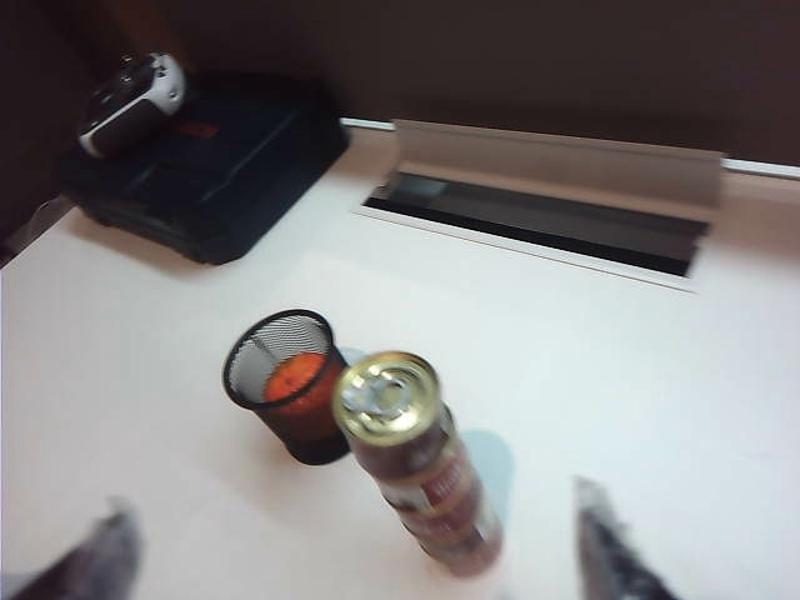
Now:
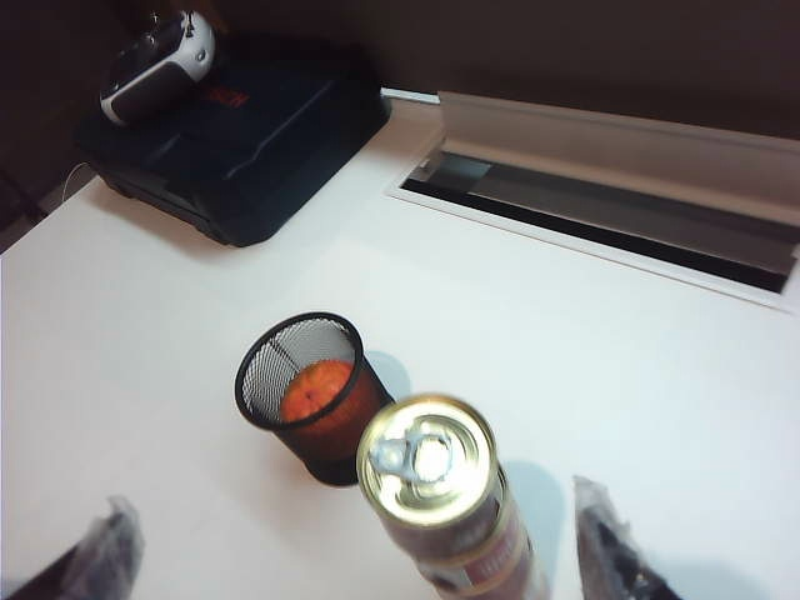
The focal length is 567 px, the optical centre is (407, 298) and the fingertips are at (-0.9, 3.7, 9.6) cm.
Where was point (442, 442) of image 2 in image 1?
[399, 385]
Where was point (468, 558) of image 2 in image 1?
[423, 476]
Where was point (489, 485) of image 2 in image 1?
[435, 414]
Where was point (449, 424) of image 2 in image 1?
[403, 373]
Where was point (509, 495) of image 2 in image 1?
[456, 433]
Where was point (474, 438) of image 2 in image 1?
[423, 381]
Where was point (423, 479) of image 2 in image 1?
[384, 412]
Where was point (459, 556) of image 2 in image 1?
[416, 475]
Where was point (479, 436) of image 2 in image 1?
[427, 379]
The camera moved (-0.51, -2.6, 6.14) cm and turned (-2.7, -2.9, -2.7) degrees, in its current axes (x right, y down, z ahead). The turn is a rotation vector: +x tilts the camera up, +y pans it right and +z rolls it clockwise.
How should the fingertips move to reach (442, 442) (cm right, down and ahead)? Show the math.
In image 1: (399, 385)
Lens distortion: small
Without the rotation = (399, 385) rotated by (2.7, 2.9, 2.7) degrees = (424, 358)
Parallax in y = 358 - 442 = -84 px
Pixels from centre = 358 - 298 = 60 px
Depth = (focal length * move down - pixels from centre * move ahead) / parallax = (567 * (-2.6) - 60 * 6.14) / (-84) = (-1474.2 - 368.4) / (-84) = -1842.6 / (-84) = 21.9 cm
Right of the camera = (x - centre x) * depth / focal length = (442 - 407) * 21.9 / 567 = 1.4 cm
Down from the camera = (y - centre y) * depth / focal length = (442 - 298) * 21.9 / 567 = 5.6 cm
From the fingertips = (right, down, depth) - fingertips = (1.4, 5.6, 21.9) - (-0.9, 3.7, 9.6) = (2.3, 1.9, 12.3) cm
Between the fingers? no
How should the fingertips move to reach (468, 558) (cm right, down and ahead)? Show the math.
In image 1: (423, 476)
Lens distortion: small
Without the rotation = (423, 476) rotated by (2.7, 2.9, 2.7) degrees = (444, 449)
Parallax in y = 449 - 558 = -109 px
Pixels from centre = 449 - 298 = 151 px
Depth = (focal length * move down - pixels from centre * move ahead) / parallax = (567 * (-2.6) - 151 * 6.14) / (-109) = (-1474.2 - 927.14) / (-109) = -2401.34 / (-109) = 22.0 cm
Right of the camera = (x - centre x) * depth / focal length = (468 - 407) * 22.0 / 567 = 2.4 cm
Down from the camera = (y - centre y) * depth / focal length = (558 - 298) * 22.0 / 567 = 10.1 cm
From the fingertips = (right, down, depth) - fingertips = (2.4, 10.1, 22.0) - (-0.9, 3.7, 9.6) = (3.3, 6.4, 12.4) cm
Between the fingers? no
